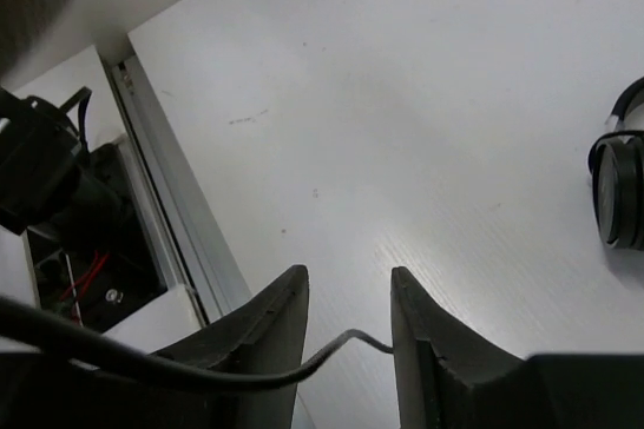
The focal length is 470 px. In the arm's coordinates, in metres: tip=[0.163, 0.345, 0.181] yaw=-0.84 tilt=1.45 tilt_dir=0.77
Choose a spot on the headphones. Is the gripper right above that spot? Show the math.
Headphones: at (633, 167)
Spot straight below the gripper: (430, 389)
Offset right in the image ≈ 0.129 m
Offset up in the image ≈ 0.094 m
Image right, in the arm's axes = (cos(yaw), sin(yaw)) = (cos(-0.84), sin(-0.84)) = (0.667, -0.745)
Image up, in the arm's axes = (-sin(yaw), cos(yaw)) = (0.745, 0.667)
Move = offset right × image right + offset up × image up = 0.129 × (0.667, -0.745) + 0.094 × (0.745, 0.667) = (0.156, -0.033) m
Goal = tip + move = (0.163, 0.345) + (0.156, -0.033) = (0.319, 0.312) m
Distance to move = √(0.156² + (-0.033)²) = 0.159 m
Lined up (within 0.02 m)? 0.159 ≥ 0.02, so no
